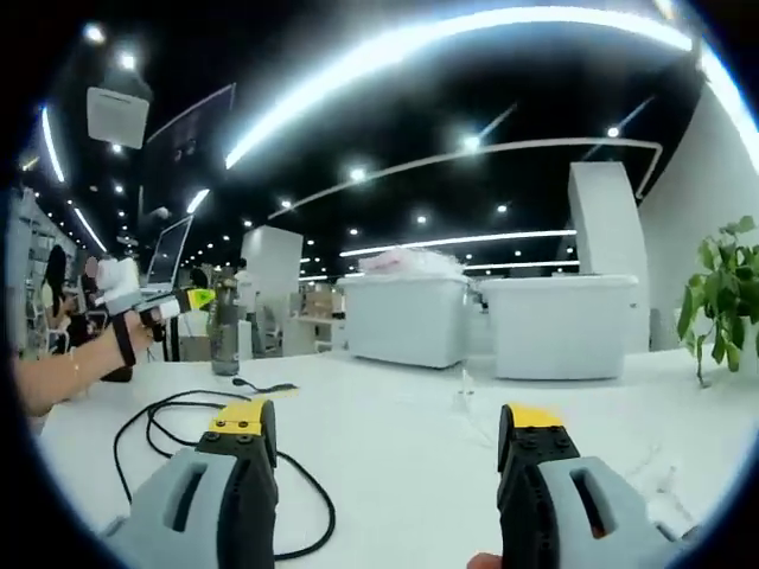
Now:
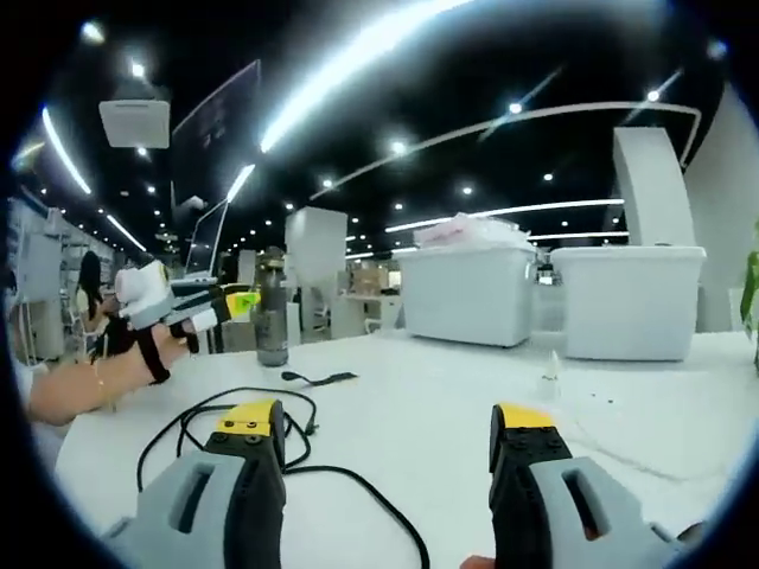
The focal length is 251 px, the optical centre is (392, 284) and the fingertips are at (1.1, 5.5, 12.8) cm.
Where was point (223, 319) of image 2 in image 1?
[185, 310]
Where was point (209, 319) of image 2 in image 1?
[173, 308]
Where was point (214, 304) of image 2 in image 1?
[177, 296]
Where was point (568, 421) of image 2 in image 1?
[476, 430]
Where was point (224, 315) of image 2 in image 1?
[186, 306]
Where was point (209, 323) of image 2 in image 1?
[173, 312]
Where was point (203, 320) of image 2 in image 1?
[169, 309]
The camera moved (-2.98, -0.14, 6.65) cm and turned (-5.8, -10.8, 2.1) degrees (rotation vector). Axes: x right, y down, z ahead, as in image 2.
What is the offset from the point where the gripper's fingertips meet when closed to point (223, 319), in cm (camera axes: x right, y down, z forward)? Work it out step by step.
Match in image 1: (185, 310)
Lens distortion: too large to triangulate
Depth ≈ 25.6 cm
Right of the camera ≈ -20.8 cm
Down from the camera ≈ 4.3 cm
From the fingertips = (right, down, depth) − fingertips = (-20.8, 4.3, 25.6) − (1.1, 5.5, 12.8) = (-21.9, -1.2, 12.8) cm
Would the fingertips close on that exact spot? no
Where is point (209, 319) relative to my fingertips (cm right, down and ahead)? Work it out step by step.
Match in image 1: (173, 308)
Lens distortion: too large to triangulate
Depth ≈ 24.1 cm
Right of the camera ≈ -22.0 cm
Down from the camera ≈ 4.2 cm
From the fingertips = (right, down, depth) − fingertips = (-22.0, 4.2, 24.1) − (1.1, 5.5, 12.8) = (-23.1, -1.3, 11.3) cm
Would the fingertips close on that exact spot? no
